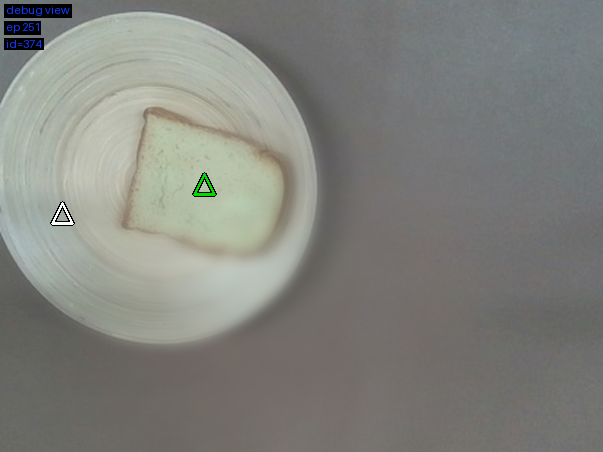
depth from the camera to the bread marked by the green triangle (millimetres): 520
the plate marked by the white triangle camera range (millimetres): 549
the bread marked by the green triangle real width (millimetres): 143
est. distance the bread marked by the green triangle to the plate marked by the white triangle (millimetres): 146
